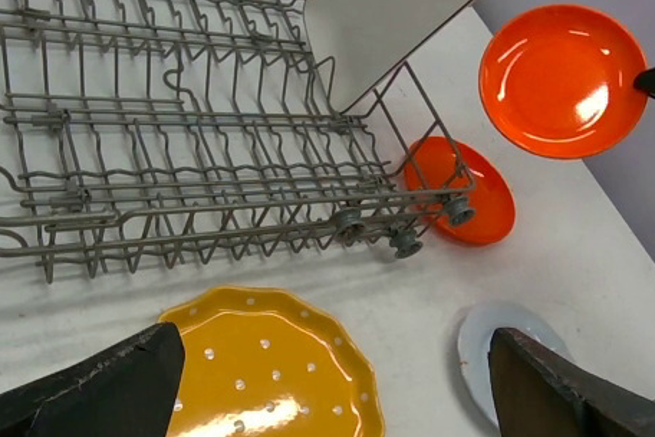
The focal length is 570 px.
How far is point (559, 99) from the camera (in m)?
0.518
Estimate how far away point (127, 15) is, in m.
0.571
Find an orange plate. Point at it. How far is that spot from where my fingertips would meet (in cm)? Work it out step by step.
Where the fingertips would meet: at (332, 339), depth ≈ 14.9 cm
Orange plate: at (562, 65), depth ≈ 52.3 cm
Ahead = object depth − fingertip depth = 52.3 − 14.9 = 37.4 cm
Right of the fingertips ≈ 20.1 cm
Down from the fingertips ≈ -21.3 cm
Distance = √(ahead² + right² + down²) = √(37.4² + 20.1² + (-21.3)²) = 47.5 cm
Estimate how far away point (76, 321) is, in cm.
40.2
